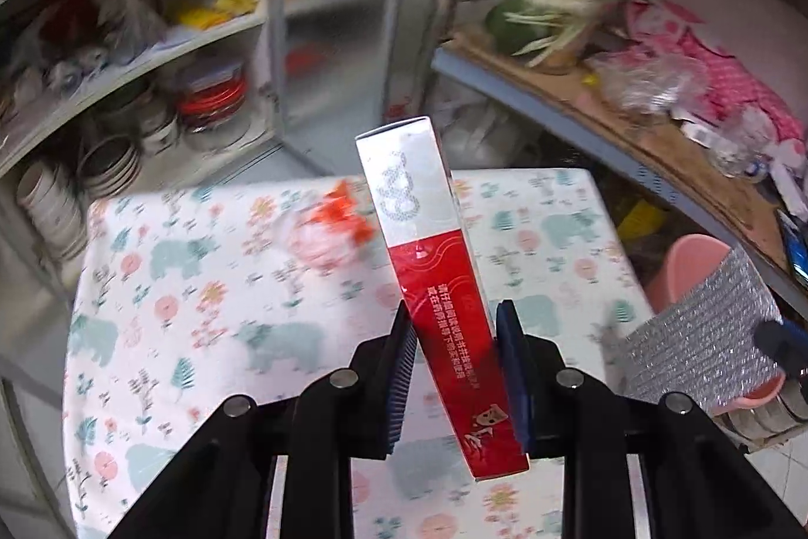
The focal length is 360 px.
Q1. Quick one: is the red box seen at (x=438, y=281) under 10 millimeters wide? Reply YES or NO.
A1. NO

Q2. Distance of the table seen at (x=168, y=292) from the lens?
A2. around 203 millimeters

